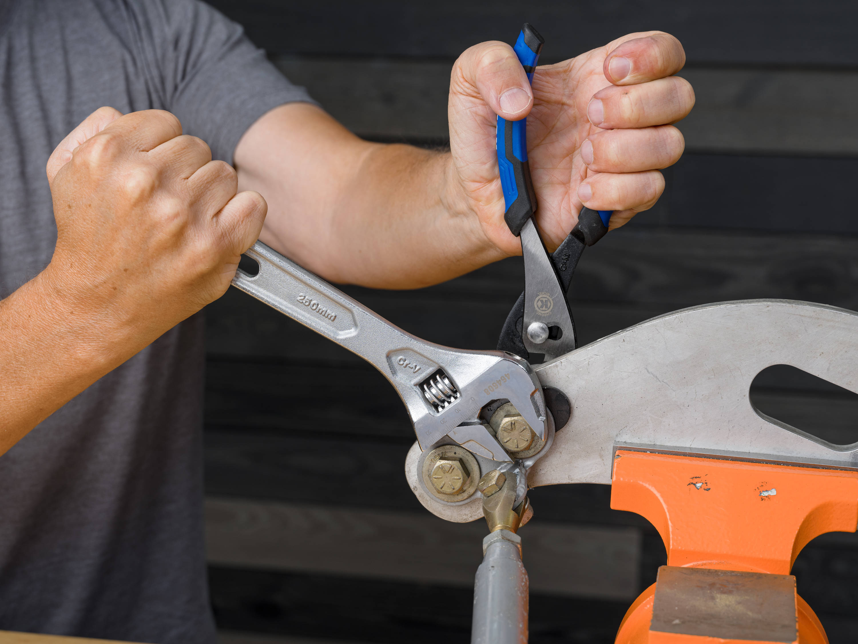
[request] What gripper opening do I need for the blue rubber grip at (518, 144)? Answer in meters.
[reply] ~0.016 m
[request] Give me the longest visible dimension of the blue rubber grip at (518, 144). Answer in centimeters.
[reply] ~11.2 cm
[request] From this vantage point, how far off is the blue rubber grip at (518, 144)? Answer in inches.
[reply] ~22.1 in
